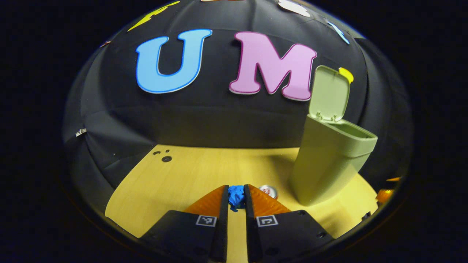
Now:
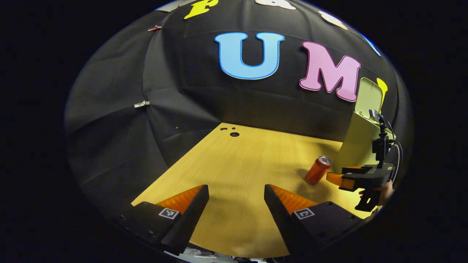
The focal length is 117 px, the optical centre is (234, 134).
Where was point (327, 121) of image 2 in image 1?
[276, 128]
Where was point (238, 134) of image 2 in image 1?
[171, 158]
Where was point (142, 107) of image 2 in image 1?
[81, 136]
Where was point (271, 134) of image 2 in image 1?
[208, 153]
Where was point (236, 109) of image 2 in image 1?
[162, 129]
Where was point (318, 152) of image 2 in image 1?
[268, 167]
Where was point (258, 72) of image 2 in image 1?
[176, 82]
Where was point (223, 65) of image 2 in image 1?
[139, 79]
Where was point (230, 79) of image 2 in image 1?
[148, 95]
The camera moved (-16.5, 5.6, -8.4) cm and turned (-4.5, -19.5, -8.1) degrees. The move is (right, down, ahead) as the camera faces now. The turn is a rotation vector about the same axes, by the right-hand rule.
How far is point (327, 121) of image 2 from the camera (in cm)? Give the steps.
In image 1: (276, 128)
Lens distortion: too large to triangulate
Estimated depth ≈ 49.7 cm
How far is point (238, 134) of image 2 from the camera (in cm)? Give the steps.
In image 1: (171, 158)
Lens distortion: too large to triangulate
Estimated depth ≈ 67.1 cm
